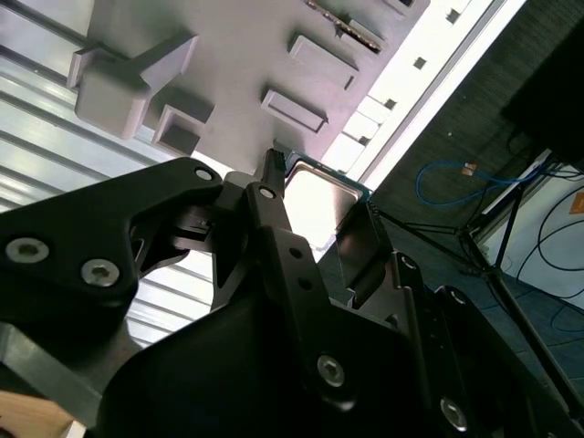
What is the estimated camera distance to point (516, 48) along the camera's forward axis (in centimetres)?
107.2

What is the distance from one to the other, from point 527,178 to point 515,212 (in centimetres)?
14.8

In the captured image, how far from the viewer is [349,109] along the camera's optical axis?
1.037 feet

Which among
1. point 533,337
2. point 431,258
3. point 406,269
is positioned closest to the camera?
point 406,269

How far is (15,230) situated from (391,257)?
0.101 m

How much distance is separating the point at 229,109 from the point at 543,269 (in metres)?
1.535

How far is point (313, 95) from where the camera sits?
309 millimetres

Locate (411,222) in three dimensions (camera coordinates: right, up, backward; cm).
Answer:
(48.5, -2.1, -144.9)

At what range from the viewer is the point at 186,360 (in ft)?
0.200

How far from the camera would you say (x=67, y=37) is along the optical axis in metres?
0.288

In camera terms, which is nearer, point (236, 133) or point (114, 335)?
point (114, 335)

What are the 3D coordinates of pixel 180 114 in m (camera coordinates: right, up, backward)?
(-0.086, 0.079, -0.278)

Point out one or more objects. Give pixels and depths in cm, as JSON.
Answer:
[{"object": "cpu", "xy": [318, 195], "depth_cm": 14.4}]

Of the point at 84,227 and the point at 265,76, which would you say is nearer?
the point at 84,227

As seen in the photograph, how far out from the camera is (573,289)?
4.813ft

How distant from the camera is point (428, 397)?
0.224ft

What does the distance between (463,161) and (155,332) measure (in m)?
1.187

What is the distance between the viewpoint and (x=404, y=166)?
1.305m
